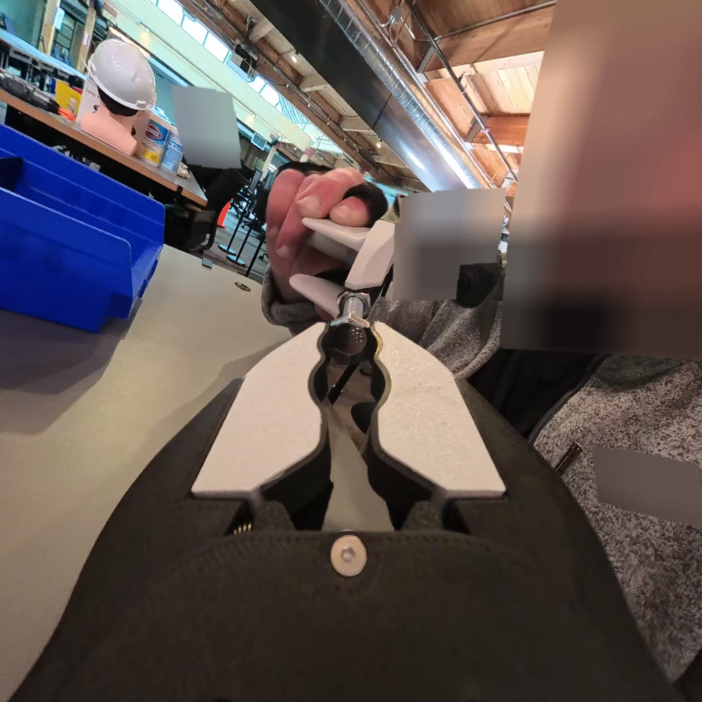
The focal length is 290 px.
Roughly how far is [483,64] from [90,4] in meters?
5.945

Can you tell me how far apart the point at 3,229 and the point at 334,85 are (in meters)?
4.579

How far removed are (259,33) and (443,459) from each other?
742.9 cm

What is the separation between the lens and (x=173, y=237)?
1.784 metres

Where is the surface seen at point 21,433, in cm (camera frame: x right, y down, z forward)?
(-20.1, 5.0, 18.0)

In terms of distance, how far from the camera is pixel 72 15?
4.432 meters

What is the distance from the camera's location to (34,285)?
9.50 inches

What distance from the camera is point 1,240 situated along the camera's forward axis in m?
0.218

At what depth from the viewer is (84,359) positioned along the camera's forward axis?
25.1 centimetres

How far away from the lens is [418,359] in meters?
0.102

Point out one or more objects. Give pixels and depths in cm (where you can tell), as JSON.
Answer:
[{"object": "blue bin", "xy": [68, 243], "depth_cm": 23.0}, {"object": "bolt", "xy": [351, 305]}]

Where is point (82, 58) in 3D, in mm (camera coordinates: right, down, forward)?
(-4104, -4467, 4495)

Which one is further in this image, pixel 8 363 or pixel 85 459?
pixel 8 363

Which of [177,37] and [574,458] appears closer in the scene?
[574,458]

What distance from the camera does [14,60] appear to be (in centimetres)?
361.6

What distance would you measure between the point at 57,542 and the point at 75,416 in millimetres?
88

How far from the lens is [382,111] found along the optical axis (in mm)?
3826

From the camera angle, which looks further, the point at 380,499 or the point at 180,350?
the point at 180,350
